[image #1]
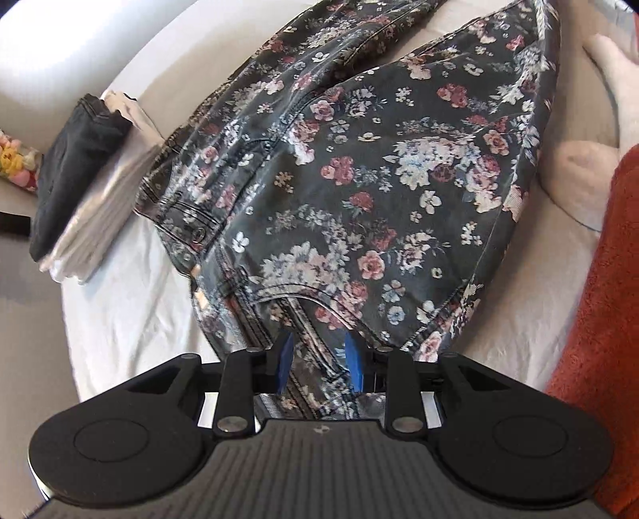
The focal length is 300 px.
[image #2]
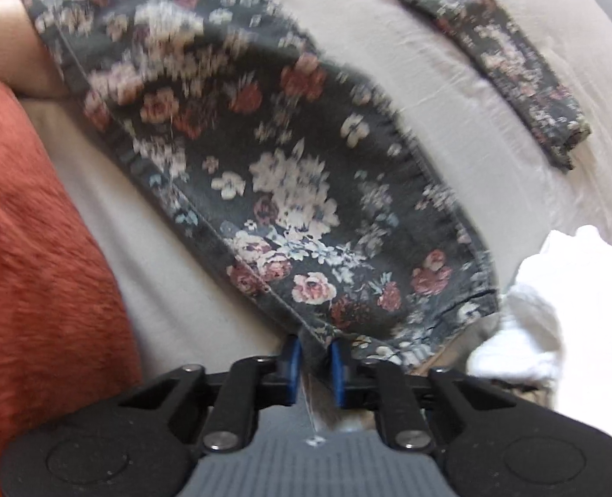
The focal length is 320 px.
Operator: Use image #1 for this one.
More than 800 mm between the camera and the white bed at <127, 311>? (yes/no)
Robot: No
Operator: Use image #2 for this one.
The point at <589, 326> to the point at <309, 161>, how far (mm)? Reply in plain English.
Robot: Roughly 183 mm.
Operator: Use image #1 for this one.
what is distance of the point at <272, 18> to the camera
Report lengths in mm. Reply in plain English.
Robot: Depth: 408 mm.
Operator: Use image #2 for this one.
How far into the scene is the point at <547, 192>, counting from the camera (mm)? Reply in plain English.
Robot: 248 mm, roughly.
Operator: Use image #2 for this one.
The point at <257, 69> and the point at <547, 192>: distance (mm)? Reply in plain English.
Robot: It comes to 274 mm.
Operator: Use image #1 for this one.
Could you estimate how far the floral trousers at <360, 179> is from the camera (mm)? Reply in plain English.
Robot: I'd say 222 mm.
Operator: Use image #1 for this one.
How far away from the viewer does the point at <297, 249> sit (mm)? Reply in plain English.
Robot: About 223 mm from the camera.
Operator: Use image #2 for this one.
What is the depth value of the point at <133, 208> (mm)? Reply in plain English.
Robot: Maybe 176 mm.
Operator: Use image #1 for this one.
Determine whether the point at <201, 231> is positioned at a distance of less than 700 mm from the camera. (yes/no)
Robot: Yes
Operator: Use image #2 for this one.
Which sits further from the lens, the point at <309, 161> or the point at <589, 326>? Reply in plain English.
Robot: I think the point at <309, 161>.
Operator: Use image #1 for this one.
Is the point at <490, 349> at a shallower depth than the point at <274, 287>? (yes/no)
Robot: Yes
